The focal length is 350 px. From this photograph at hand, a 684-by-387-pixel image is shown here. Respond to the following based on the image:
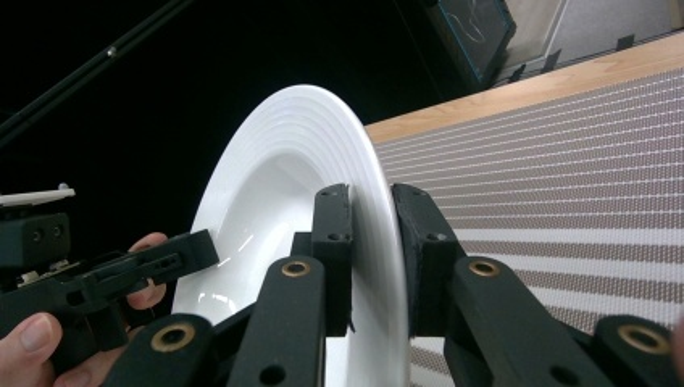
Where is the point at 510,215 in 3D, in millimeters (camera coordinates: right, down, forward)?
(130, 17, 269)

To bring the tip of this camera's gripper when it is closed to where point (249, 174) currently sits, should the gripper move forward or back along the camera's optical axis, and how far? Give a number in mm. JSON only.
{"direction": "forward", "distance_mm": 96}

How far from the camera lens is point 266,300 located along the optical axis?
0.062 meters

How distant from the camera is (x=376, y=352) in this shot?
8.2cm

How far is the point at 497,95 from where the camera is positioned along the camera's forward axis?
39.0 cm

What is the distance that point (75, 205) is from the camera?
1040 millimetres

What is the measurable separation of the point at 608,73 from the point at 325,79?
1.277 metres

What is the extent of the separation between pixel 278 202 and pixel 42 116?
1.029m

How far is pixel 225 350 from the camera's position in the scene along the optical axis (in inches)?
2.54

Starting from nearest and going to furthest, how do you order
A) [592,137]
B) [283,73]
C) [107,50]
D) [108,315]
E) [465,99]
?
[108,315] → [592,137] → [465,99] → [107,50] → [283,73]

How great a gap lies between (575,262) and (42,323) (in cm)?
30.3

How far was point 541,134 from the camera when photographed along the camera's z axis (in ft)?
1.004

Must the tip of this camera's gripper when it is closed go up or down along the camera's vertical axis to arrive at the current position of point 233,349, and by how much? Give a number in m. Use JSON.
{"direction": "down", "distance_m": 0.023}

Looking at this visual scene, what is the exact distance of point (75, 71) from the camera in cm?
93.5

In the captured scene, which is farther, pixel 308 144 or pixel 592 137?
pixel 592 137

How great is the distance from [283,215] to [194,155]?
1130mm

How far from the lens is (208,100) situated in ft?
4.002

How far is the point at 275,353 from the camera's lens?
51 mm

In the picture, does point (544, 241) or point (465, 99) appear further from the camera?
point (465, 99)

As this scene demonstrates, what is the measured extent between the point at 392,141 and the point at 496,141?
159 millimetres

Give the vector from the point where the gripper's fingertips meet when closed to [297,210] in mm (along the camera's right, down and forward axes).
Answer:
(-33, 3, 81)

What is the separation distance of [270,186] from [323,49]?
4.382ft

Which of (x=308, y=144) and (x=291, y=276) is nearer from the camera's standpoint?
(x=291, y=276)

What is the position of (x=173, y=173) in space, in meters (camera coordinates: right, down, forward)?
(-0.567, -0.067, 1.180)

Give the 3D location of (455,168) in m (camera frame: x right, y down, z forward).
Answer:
(0.114, -0.025, 0.350)

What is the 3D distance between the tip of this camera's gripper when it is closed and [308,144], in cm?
6.5

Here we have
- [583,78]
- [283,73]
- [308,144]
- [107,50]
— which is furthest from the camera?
[283,73]
